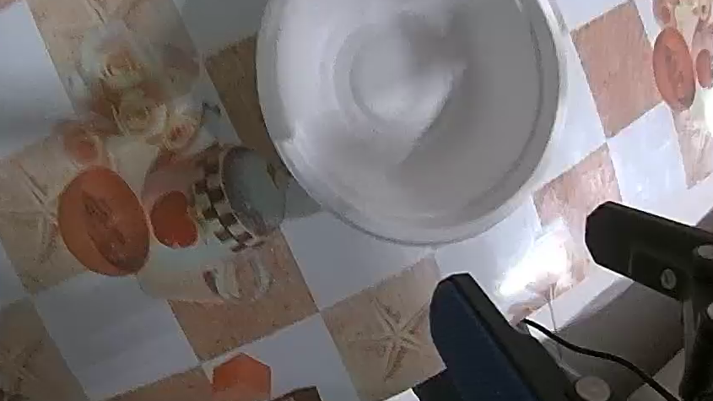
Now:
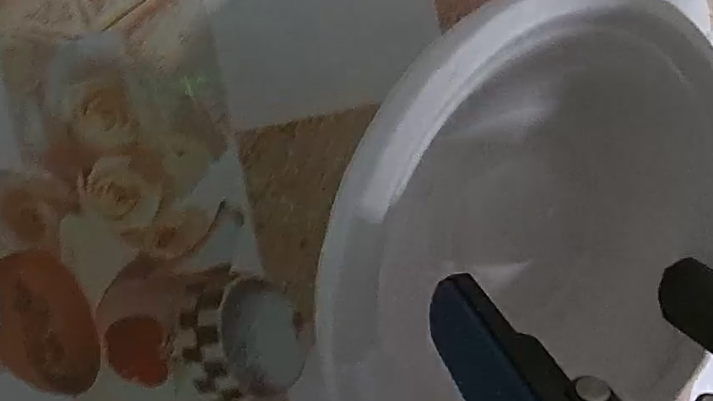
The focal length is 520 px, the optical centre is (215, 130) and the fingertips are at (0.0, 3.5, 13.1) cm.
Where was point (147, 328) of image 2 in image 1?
[176, 200]
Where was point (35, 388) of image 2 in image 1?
[108, 276]
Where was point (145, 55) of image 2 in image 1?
[139, 27]
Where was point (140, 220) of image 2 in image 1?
[157, 128]
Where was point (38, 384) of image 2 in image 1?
[110, 272]
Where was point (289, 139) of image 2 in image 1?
[235, 56]
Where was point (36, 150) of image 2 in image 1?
[83, 101]
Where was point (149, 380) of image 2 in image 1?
[185, 242]
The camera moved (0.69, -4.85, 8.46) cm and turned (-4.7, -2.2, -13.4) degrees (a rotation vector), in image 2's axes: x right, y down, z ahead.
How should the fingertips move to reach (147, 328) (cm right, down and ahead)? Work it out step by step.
Same point in image 1: (176, 200)
Lens distortion: small
Without the rotation = (176, 200) rotated by (4.7, 2.2, 13.4) degrees = (186, 149)
Disparity in y = 149 - 328 = -179 px
Pixels from centre = 149 - 130 = 19 px
Depth = (focal length · move down - pixels from centre · move ahead) / disparity = (520 · (-4.85) - 19 · 8.46) / (-179) = (-2522 - 160.74) / (-179) = -2682.74 / (-179) = 15.0 cm
Right of the camera ≈ -2.1 cm
Down from the camera ≈ 6.1 cm
Offset = (right, down, depth) - fingertips = (-2.1, 6.1, 15.0) - (0.0, 3.5, 13.1) = (-2.1, 2.6, 1.9) cm
Between the fingers? no
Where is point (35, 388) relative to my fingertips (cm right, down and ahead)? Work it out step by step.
Same point in image 1: (108, 276)
Lens distortion: too large to triangulate
Estimated depth ≈ 14.7 cm
Right of the camera ≈ -5.8 cm
Down from the camera ≈ 8.4 cm
Offset = (right, down, depth) - fingertips = (-5.8, 8.4, 14.7) - (0.0, 3.5, 13.1) = (-5.8, 4.9, 1.6) cm
Between the fingers? no
